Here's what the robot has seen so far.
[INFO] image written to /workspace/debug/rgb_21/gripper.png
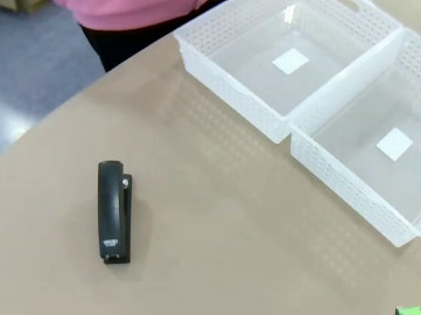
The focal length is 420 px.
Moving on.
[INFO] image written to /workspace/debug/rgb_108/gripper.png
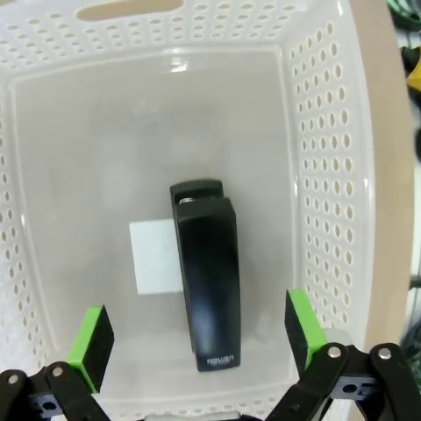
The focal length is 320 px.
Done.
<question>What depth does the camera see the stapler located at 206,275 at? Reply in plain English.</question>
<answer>From the lens, the stapler located at 206,275 is about 0.154 meters away.</answer>
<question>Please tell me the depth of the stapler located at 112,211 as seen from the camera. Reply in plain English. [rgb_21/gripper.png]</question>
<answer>The image puts the stapler located at 112,211 at a depth of 0.470 meters.</answer>
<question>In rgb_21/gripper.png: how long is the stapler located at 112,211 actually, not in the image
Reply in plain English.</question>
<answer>The longest visible dimension of the stapler located at 112,211 is 0.119 meters.</answer>
